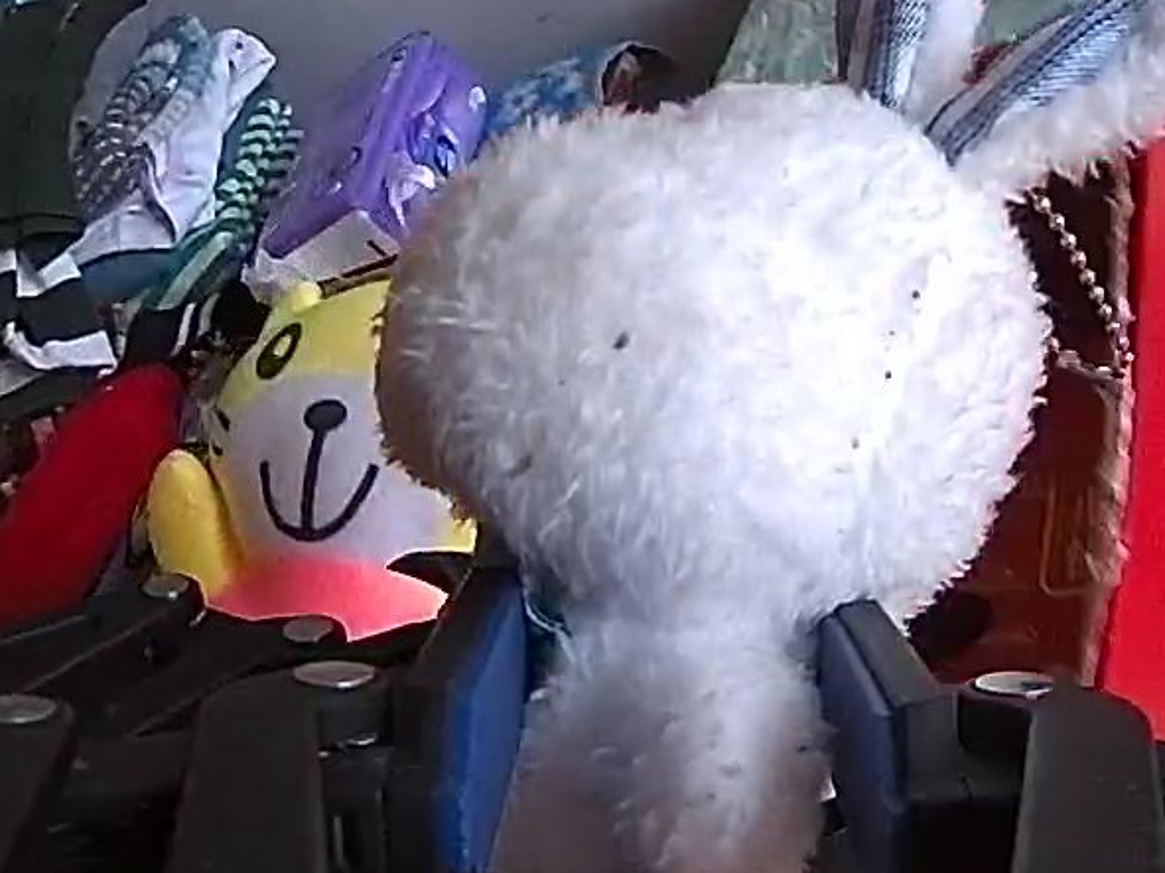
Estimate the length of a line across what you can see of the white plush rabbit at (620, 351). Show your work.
True size ≈ 6.4 cm
Endpoints: (411, 233), (975, 553)
Size in pixels = √((975 − 411)² + (553 − 233)²) = 648 px
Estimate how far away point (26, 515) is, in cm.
73.1
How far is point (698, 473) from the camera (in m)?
0.12
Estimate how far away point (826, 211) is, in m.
0.14
